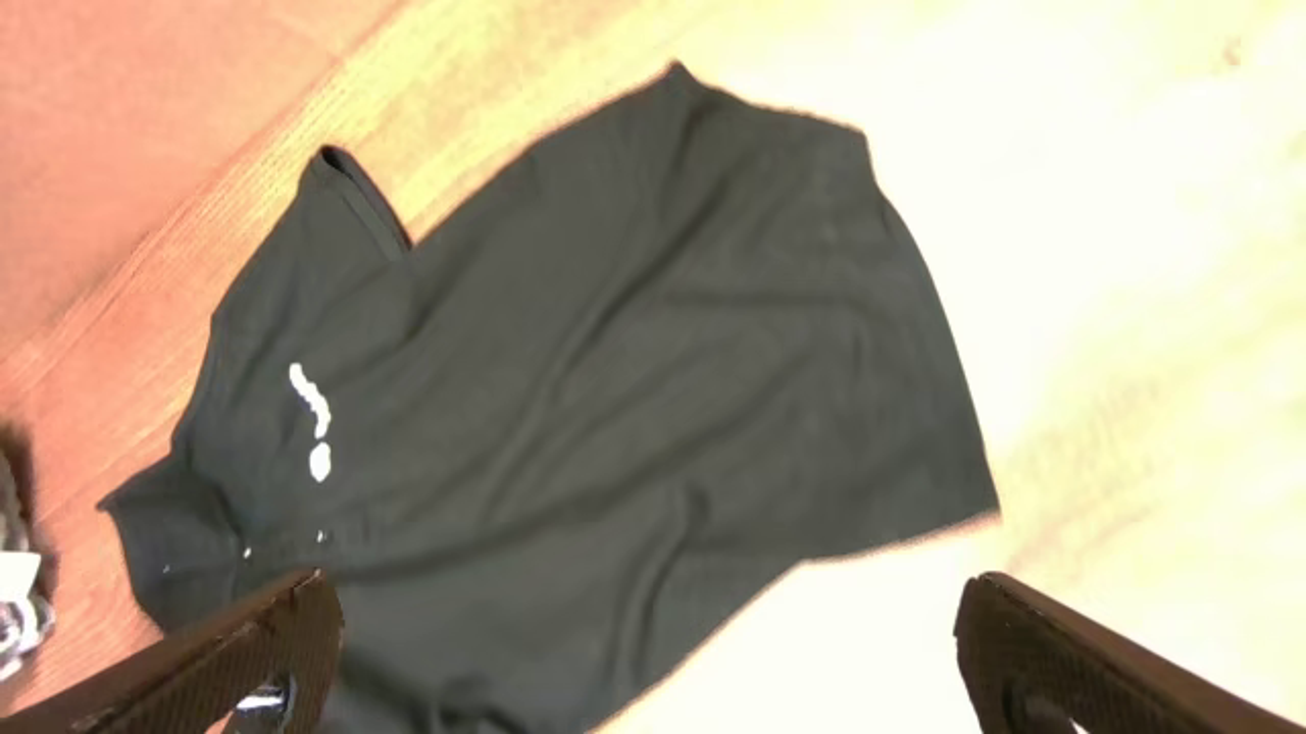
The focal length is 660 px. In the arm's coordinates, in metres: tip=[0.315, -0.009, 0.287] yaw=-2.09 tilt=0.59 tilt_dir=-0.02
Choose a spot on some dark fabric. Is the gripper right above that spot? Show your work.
Dark fabric: pixel (637, 380)
Going straight down, the gripper lands at: (809, 466)
Gap right in the picture ~ -0.106 m
Gap up in the picture ~ 0.050 m
Picture right, in the arm's axes = (cos(yaw), sin(yaw)) = (cos(-2.09), sin(-2.09)) = (-0.496, -0.868)
Picture up, in the arm's axes = (-sin(yaw), cos(yaw)) = (0.868, -0.496)
Move = gap right * picture right + gap up * picture up = -0.106 * (-0.496, -0.868) + 0.050 * (0.868, -0.496) = (0.096, 0.067) m
Goal = tip + move = (0.315, -0.009) + (0.096, 0.067) = (0.411, 0.058) m
Distance to move = sqrt(0.096**2 + 0.067**2) = 0.117 m
Lined up (within 0.02 m)? 0.117 >= 0.02, so no
